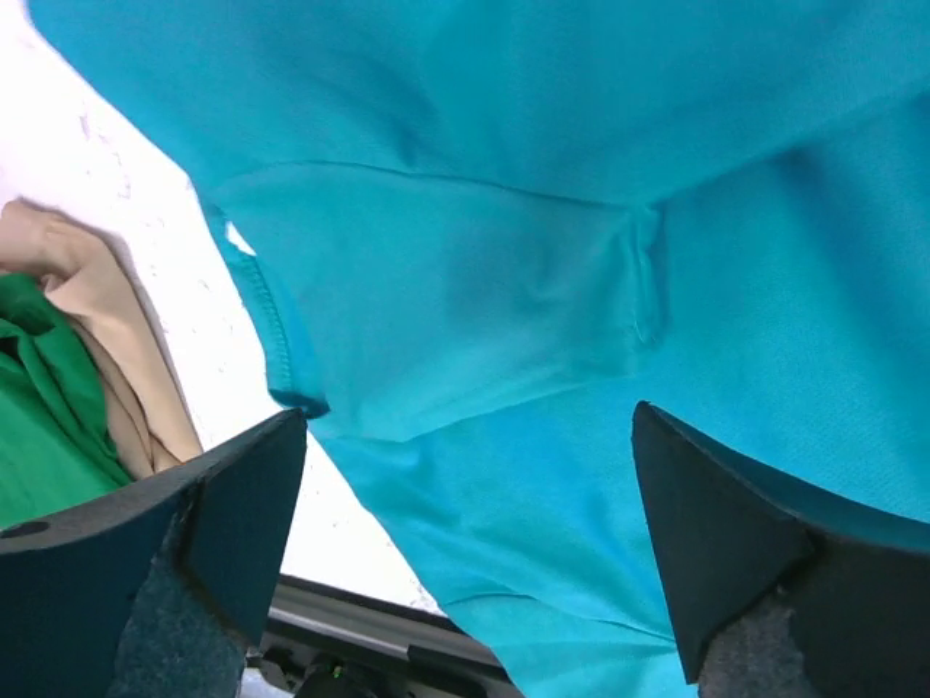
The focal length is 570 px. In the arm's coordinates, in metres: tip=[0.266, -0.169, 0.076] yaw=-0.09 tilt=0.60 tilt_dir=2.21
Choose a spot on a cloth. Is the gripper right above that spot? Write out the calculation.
Cloth: at (85, 284)
Where the gripper would land: (539, 338)
Offset right in the image ≈ -0.225 m
Offset up in the image ≈ -0.005 m, ignoring height (the point only appears above the landing spot because of the viewpoint)
Image right, in the arm's axes = (cos(yaw), sin(yaw)) = (cos(-0.09), sin(-0.09)) = (0.996, -0.090)
Image up, in the arm's axes = (-sin(yaw), cos(yaw)) = (0.090, 0.996)
Move = offset right · image right + offset up · image up = -0.225 · (0.996, -0.090) + (-0.005) · (0.090, 0.996) = (-0.225, 0.015) m
Target = tip + move = (0.266, -0.169) + (-0.225, 0.015) = (0.041, -0.154) m
Distance to move = √((-0.225)² + 0.015²) = 0.225 m
Lined up (within 0.02 m)? 0.225 ≥ 0.02, so no
